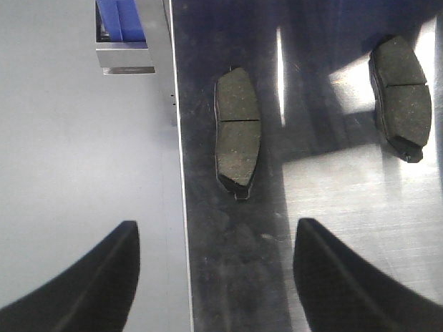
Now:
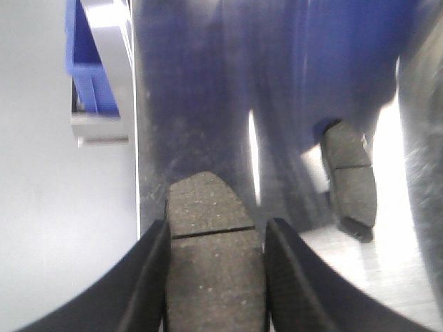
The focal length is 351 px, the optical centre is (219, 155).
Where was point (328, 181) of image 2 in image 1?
[375, 100]
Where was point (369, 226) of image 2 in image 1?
[420, 145]
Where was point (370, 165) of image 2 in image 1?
[424, 83]
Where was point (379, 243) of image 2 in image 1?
[427, 164]
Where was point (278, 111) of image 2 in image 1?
[325, 25]
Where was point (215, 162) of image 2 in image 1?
[256, 80]
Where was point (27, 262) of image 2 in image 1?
[62, 188]
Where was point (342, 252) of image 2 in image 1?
[387, 172]
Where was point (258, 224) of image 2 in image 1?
[301, 142]
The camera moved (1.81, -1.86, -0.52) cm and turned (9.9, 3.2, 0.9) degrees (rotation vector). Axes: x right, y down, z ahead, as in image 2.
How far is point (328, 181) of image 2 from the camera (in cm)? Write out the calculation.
Same point in image 1: (375, 100)
Lens distortion: small
Without the rotation = (375, 100) rotated by (-9.9, -3.2, -0.9) degrees = (350, 159)
Shift in x = 350 − 328 = 22 px
Pixels from centre = 350 − 219 = 131 px
Depth = (focal length × move right − pixels from centre × move ahead) / shift = (351 × 1.81 − 131 × (-0.52)) / 22 = (635.31 − (-68.12)) / 22 = 703.43 / 22 = 32.0 cm
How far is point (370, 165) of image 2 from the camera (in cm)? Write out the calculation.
Same point in image 1: (424, 83)
Lens distortion: small
Without the rotation = (424, 83) rotated by (-9.9, -3.2, -0.9) degrees = (394, 143)
Shift in x = 394 − 370 = 24 px
Pixels from centre = 394 − 219 = 175 px
Depth = (focal length × move right − pixels from centre × move ahead) / shift = (351 × 1.81 − 175 × (-0.52)) / 24 = (635.31 − (-91)) / 24 = 726.31 / 24 = 30.3 cm
